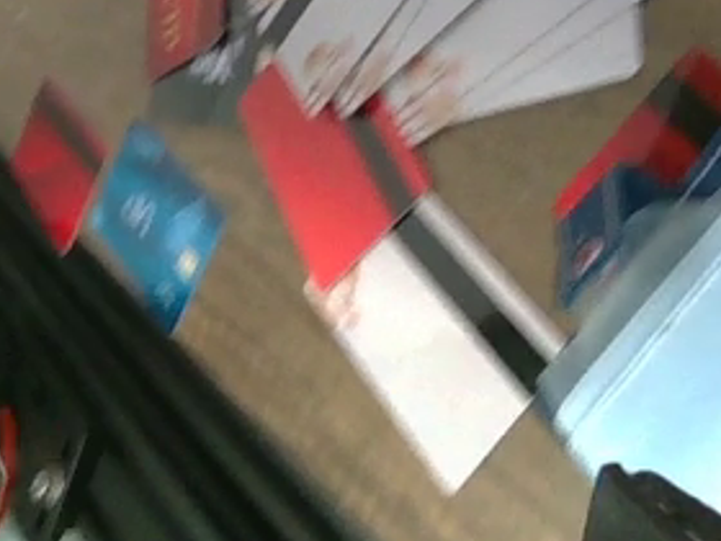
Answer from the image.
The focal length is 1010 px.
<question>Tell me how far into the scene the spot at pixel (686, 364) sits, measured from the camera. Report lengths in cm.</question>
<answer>22.2 cm</answer>
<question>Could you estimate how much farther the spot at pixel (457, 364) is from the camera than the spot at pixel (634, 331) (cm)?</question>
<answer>5.2 cm</answer>
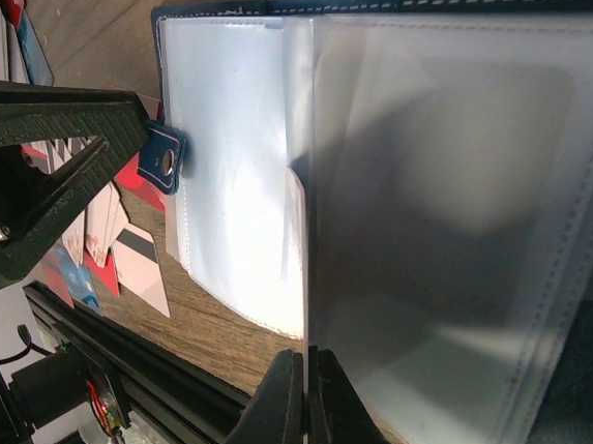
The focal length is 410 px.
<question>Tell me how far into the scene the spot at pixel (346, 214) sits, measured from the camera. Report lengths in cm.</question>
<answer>10.3 cm</answer>
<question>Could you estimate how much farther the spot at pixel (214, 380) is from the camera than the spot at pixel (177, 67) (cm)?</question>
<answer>9.2 cm</answer>
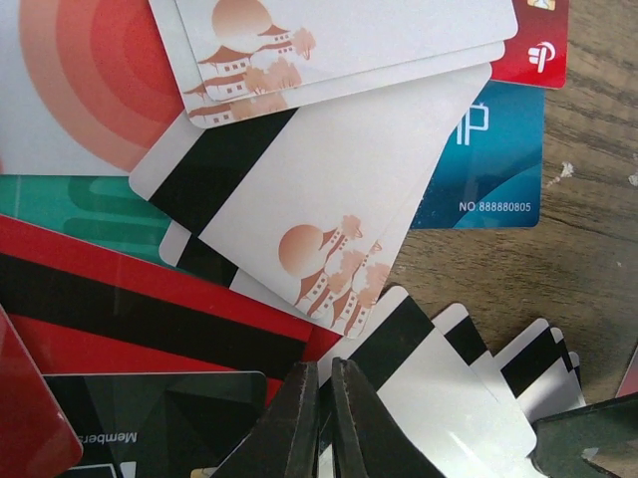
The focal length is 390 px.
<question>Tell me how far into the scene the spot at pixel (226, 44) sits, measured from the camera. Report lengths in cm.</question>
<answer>8.4 cm</answer>
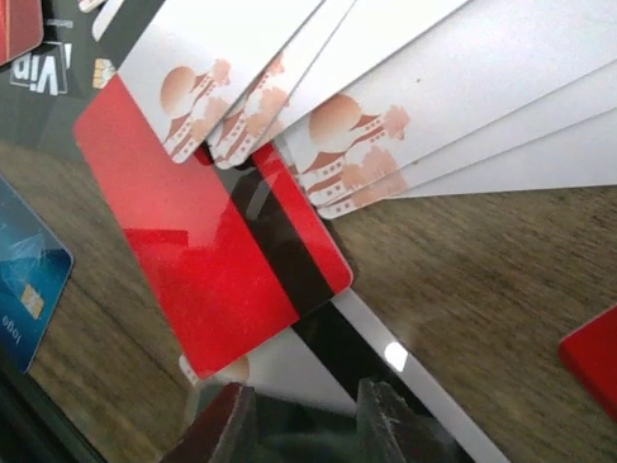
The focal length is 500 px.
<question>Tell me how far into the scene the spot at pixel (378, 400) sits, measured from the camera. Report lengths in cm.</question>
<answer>8.6 cm</answer>
